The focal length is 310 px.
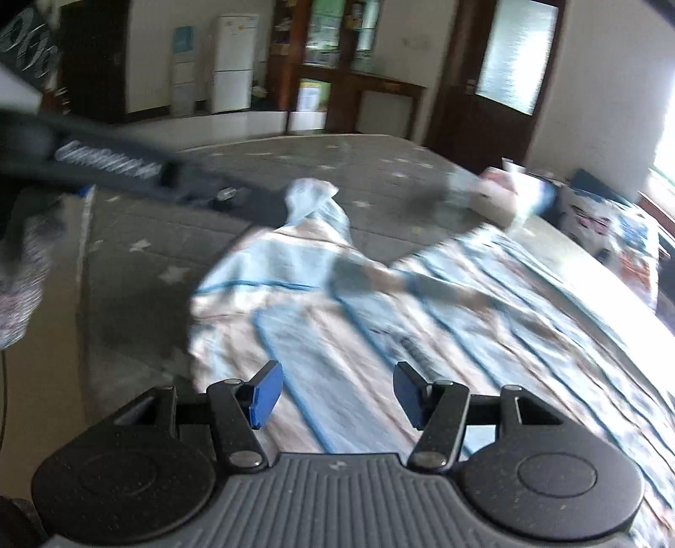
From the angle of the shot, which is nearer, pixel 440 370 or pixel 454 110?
pixel 440 370

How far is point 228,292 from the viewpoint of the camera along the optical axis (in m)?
0.220

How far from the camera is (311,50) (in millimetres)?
3427

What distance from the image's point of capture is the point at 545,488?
40 millimetres

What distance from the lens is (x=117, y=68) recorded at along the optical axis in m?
2.454

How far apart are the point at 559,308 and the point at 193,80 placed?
4492 mm

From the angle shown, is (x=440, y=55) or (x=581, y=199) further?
(x=440, y=55)

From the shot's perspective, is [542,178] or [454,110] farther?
[454,110]

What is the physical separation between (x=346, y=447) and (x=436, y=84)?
8.420 feet

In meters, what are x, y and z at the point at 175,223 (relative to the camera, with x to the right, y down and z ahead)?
(-0.171, -0.072, 0.296)

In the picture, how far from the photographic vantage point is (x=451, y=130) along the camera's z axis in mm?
2153

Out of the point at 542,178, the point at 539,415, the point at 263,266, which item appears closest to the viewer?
the point at 539,415

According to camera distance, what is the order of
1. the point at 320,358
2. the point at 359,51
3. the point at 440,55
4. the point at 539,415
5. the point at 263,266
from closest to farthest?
the point at 539,415 → the point at 320,358 → the point at 263,266 → the point at 440,55 → the point at 359,51

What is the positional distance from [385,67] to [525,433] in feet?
9.731

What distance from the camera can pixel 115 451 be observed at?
4.9 cm

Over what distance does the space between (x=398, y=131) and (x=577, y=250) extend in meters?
2.356

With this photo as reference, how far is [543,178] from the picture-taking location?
128.8 centimetres

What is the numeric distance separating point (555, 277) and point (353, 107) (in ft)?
9.490

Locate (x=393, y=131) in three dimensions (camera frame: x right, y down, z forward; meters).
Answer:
(0.487, -1.390, 2.441)

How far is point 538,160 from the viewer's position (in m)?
1.551

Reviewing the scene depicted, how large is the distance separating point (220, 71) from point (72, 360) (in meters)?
4.176

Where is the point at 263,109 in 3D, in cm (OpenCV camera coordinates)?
(-98.5, -245.7, 362.8)

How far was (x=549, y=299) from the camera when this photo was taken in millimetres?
302
